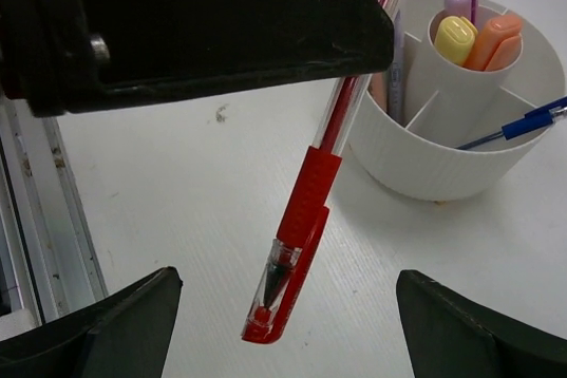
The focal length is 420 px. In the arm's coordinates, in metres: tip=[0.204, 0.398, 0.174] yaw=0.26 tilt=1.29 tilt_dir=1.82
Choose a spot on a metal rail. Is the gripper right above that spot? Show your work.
Metal rail: pixel (31, 211)
Where the gripper would land: (285, 278)
Offset right in the image: about -0.210 m
Offset up in the image: about 0.109 m
Image right, in the arm's axes = (cos(yaw), sin(yaw)) = (cos(0.26), sin(0.26)) = (0.966, 0.257)
Image up, in the arm's axes = (-sin(yaw), cos(yaw)) = (-0.257, 0.966)
Move = offset right * image right + offset up * image up = -0.210 * (0.966, 0.257) + 0.109 * (-0.257, 0.966) = (-0.231, 0.051) m
Goal = tip + move = (0.204, 0.398) + (-0.231, 0.051) = (-0.027, 0.449) m
Length of the move = sqrt((-0.231)^2 + 0.051^2) = 0.237 m
Lined up (within 0.02 m)? 0.237 >= 0.02, so no
